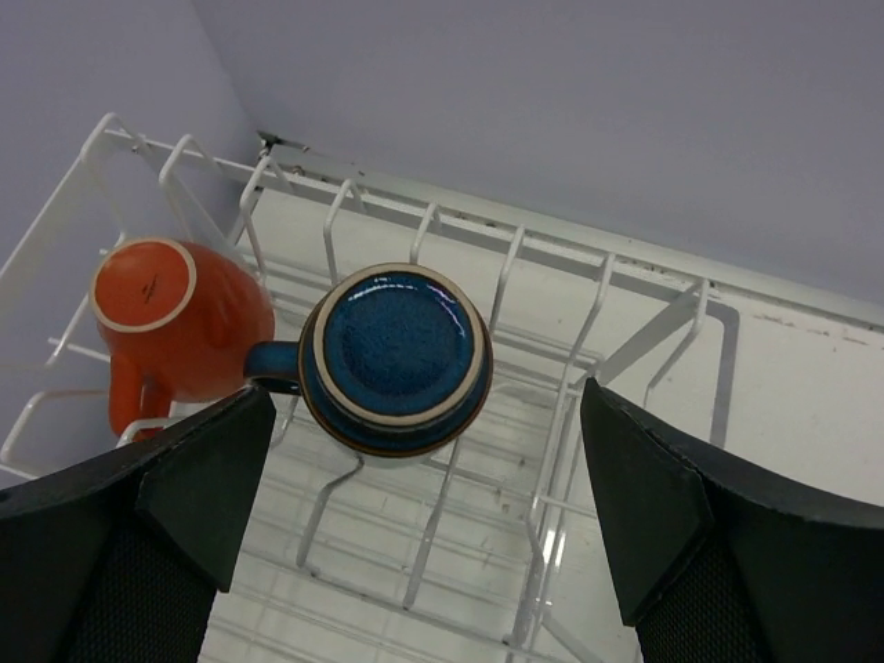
Q: Let's figure out how wide the upturned dark blue mug at x=397, y=359 is. Measure in cm.
A: 5.9 cm
Q: Is the upturned dark blue mug at x=397, y=359 nearer to the camera than the upturned orange mug at x=177, y=315, or the other way round?
A: the upturned dark blue mug
Q: The upturned orange mug at x=177, y=315 and the upturned dark blue mug at x=397, y=359: distance (cm)?
A: 8.6 cm
